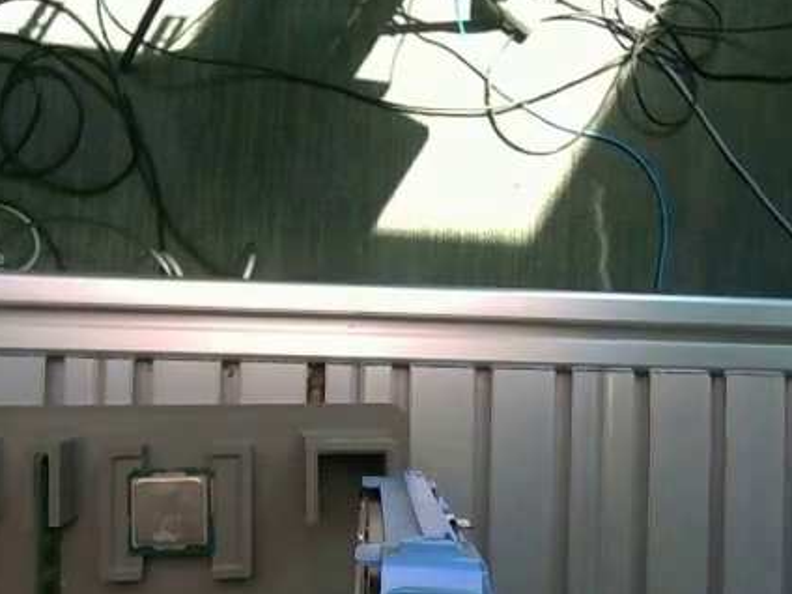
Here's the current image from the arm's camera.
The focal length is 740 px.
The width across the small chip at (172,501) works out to 33 mm.
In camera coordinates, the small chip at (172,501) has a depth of 321 mm.
